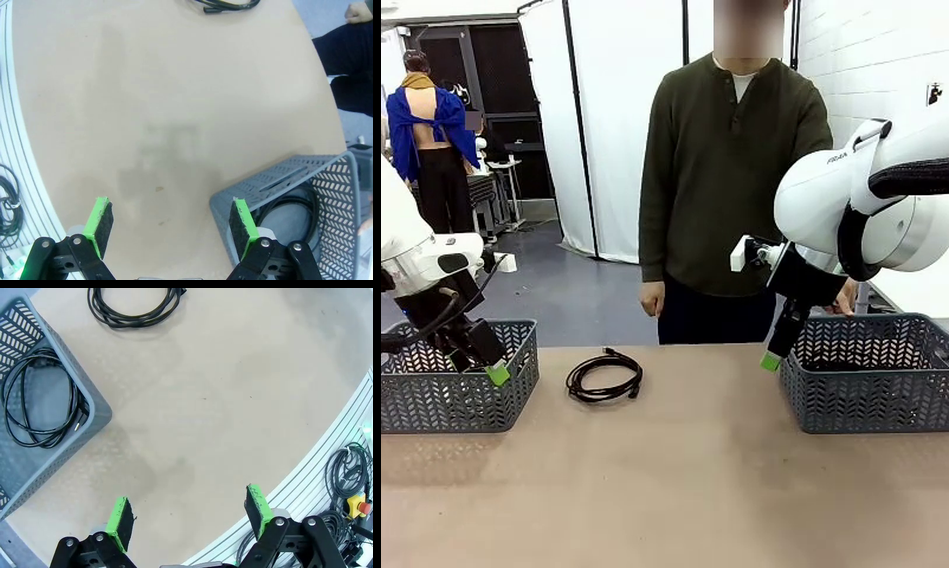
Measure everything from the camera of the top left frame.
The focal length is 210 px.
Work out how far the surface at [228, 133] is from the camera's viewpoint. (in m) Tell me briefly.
Measured from the camera, the surface at [228, 133] is 0.345 metres away.

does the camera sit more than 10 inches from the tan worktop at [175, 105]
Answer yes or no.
Yes.

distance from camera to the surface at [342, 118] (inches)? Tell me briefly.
The surface at [342, 118] appears at a camera distance of 53.2 inches.

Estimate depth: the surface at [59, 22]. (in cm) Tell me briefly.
The estimated depth of the surface at [59, 22] from the camera is 29.9 centimetres.

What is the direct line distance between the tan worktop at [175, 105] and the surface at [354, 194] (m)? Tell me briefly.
The tan worktop at [175, 105] and the surface at [354, 194] sit about 0.324 metres from each other.

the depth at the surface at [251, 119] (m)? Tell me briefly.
Looking through the camera, the surface at [251, 119] is about 0.350 metres away.

